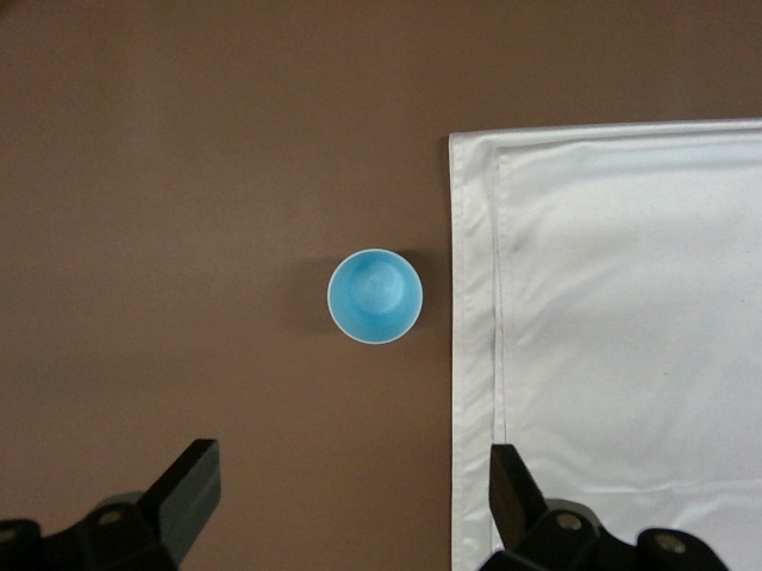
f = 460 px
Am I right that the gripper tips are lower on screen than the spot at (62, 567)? no
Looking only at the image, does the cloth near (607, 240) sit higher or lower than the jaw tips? higher
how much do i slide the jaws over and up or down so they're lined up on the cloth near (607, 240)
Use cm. right by 22.5 / up by 8.6
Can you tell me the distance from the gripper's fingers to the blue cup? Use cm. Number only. 29.3
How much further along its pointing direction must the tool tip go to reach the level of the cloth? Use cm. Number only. 28.9
